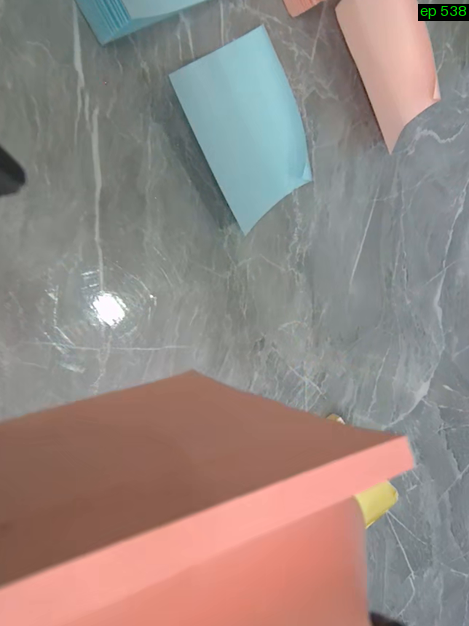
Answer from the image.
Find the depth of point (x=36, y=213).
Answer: 24.0 centimeters
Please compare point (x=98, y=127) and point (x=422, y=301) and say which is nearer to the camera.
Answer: Point (x=98, y=127)
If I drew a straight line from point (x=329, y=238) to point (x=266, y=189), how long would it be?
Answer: 5.1 centimeters
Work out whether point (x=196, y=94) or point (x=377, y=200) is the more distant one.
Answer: Point (x=377, y=200)
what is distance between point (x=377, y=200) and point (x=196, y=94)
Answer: 12.7 centimeters
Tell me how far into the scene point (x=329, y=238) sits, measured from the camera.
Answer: 30.8 centimeters
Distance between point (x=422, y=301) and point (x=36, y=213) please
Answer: 23.8 centimeters
